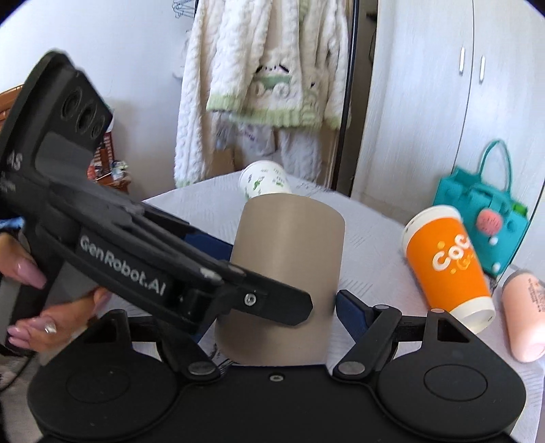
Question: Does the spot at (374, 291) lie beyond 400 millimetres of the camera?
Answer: No

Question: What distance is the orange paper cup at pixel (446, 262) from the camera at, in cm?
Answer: ~20.9 centimetres

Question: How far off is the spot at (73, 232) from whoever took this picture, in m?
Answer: ~0.061 metres

